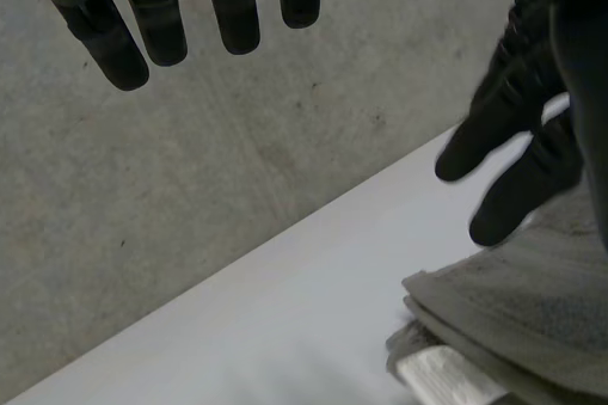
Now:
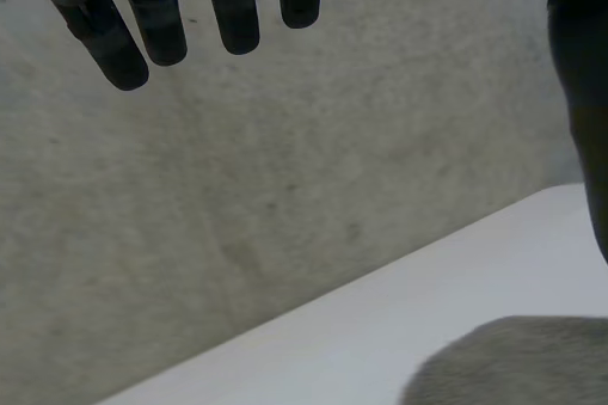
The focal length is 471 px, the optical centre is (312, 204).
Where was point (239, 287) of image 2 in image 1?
[279, 185]
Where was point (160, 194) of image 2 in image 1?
[193, 104]
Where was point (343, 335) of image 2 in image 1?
[385, 209]
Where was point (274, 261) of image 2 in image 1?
[307, 157]
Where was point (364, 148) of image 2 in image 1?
[380, 39]
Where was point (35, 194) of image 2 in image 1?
[79, 117]
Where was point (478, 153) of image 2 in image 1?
[492, 31]
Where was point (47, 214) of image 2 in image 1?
[93, 135]
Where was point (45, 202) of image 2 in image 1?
[90, 124]
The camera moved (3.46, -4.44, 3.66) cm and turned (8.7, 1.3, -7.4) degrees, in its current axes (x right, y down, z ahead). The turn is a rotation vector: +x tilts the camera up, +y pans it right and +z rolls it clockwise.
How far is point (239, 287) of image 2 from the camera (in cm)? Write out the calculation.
In image 1: (279, 185)
Lens distortion: small
With the camera's turn undone = (279, 185) rotated by (-8.7, -1.3, 7.4) degrees = (266, 252)
Parallax in y = 252 − 287 = -35 px
Pixels from centre = 252 − 204 = 48 px
Depth = (focal length × move down − pixels from centre × move ahead) / parallax = (471 × (-4.44) − 48 × 3.66) / (-35) = (-2091.24 − 175.68) / (-35) = -2266.92 / (-35) = 64.8 cm
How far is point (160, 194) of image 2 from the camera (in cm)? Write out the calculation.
In image 1: (193, 104)
Lens distortion: small
With the camera's turn undone = (193, 104) rotated by (-8.7, -1.3, 7.4) degrees = (194, 162)
Parallax in x = 194 − 160 = 34 px
Pixels from centre = 194 − 312 = -118 px
Depth = (focal length × move right − pixels from centre × move ahead) / parallax = (471 × 3.46 − (-118) × 3.66) / 34 = (1629.66 − (-431.88)) / 34 = 2061.54 / 34 = 60.6 cm
